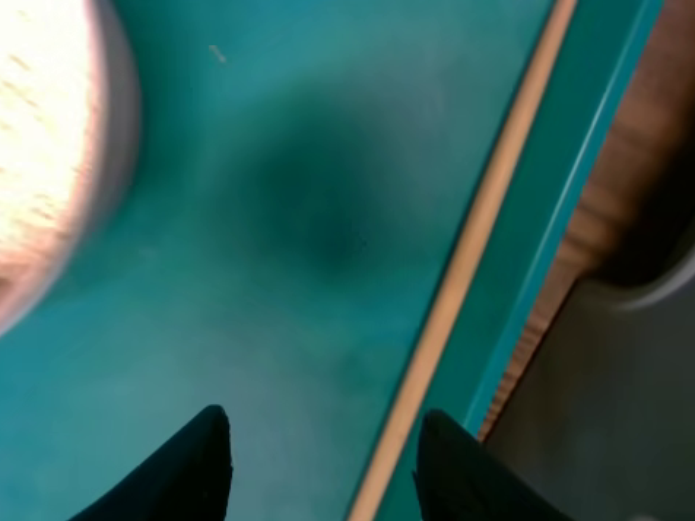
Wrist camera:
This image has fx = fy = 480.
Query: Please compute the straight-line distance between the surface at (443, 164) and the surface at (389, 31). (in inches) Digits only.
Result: 1.5
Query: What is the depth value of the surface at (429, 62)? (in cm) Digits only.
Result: 12.6
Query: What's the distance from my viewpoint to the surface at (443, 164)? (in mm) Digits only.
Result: 132
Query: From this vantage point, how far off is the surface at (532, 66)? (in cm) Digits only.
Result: 12.7
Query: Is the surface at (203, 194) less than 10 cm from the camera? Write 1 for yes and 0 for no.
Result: 0
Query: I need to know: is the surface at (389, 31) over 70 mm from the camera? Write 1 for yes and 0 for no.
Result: 1
